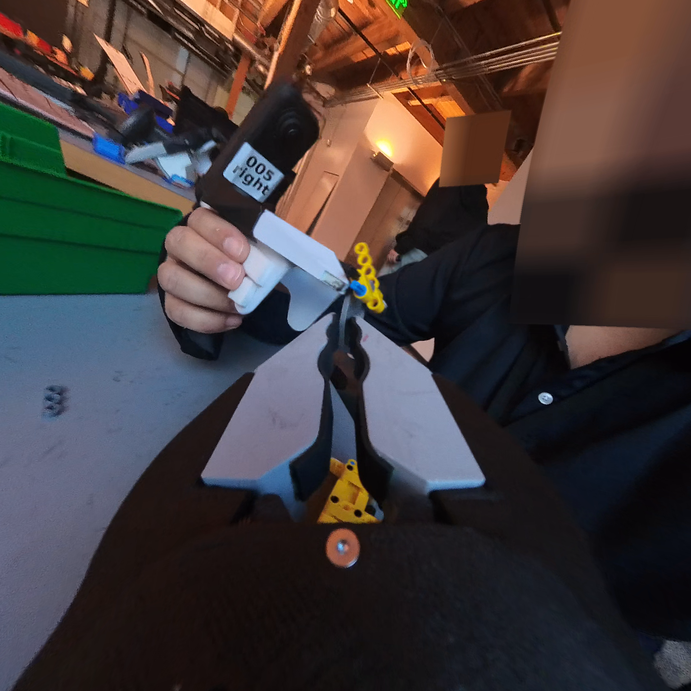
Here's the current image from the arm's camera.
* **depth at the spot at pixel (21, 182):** 188 mm
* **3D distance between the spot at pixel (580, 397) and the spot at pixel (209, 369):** 349 mm
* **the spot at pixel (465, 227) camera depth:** 1240 mm
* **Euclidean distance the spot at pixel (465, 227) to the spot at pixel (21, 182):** 1338 mm
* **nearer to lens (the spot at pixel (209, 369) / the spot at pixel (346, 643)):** The spot at pixel (346, 643)
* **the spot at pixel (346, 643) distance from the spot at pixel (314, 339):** 84 mm
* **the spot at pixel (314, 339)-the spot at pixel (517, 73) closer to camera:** The spot at pixel (314, 339)
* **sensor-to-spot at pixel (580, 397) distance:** 274 mm
